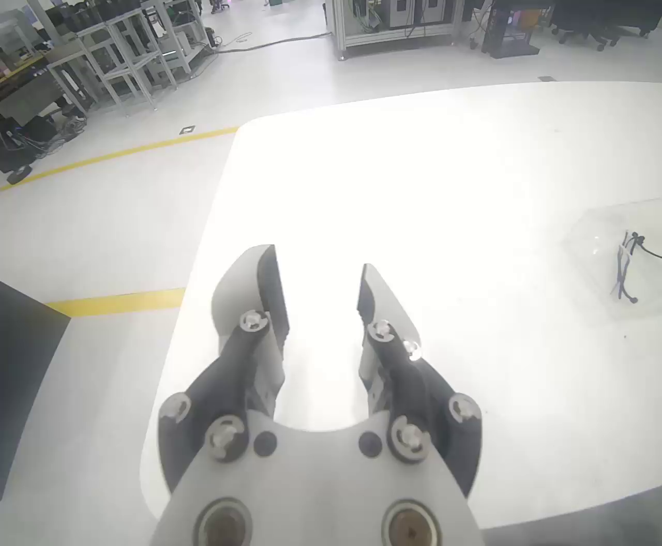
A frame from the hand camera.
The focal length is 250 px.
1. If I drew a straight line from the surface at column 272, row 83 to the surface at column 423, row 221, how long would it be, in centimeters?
287.0 cm.
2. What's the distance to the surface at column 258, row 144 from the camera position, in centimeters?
43.1 cm.
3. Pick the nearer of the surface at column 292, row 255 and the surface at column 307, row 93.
The surface at column 292, row 255.
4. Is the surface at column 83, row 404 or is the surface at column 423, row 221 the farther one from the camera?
The surface at column 83, row 404.
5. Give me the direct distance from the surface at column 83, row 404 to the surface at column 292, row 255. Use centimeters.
124.0 cm.
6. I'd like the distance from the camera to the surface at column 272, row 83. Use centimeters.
240.0 cm.
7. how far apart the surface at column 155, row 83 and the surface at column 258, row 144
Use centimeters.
380.2 cm.
